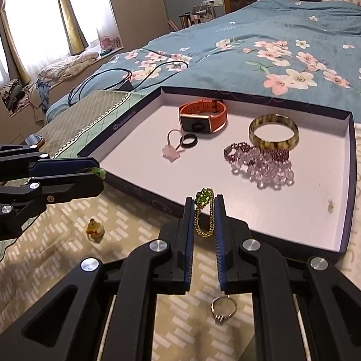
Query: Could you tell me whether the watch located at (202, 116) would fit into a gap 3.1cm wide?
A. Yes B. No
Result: B
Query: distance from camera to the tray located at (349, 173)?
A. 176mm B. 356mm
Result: A
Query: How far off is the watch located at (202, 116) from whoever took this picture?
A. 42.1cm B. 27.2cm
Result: B
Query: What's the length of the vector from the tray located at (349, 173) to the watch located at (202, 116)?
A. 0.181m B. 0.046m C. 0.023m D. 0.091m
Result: A
